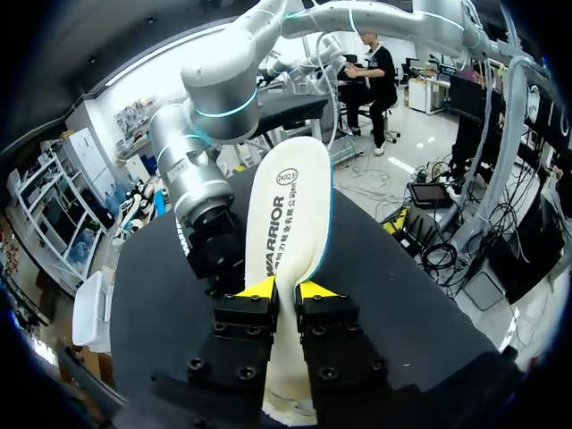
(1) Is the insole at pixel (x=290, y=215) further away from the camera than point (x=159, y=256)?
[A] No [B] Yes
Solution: [A]
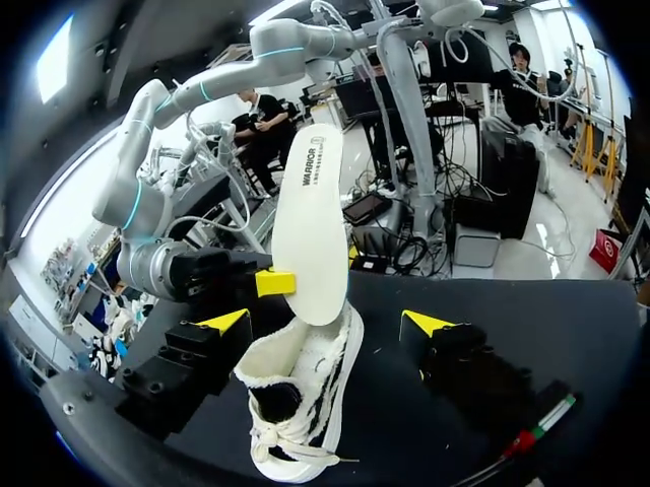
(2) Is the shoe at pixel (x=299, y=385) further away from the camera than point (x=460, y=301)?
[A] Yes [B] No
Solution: [B]
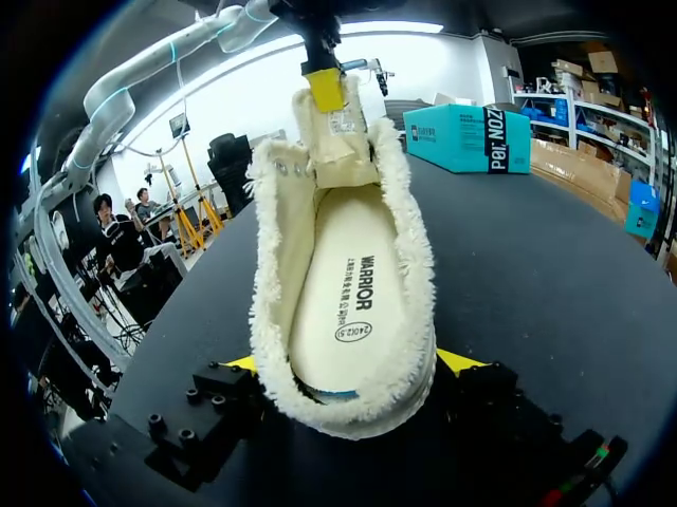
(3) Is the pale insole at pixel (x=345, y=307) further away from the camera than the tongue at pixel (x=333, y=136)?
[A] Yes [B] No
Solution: [B]
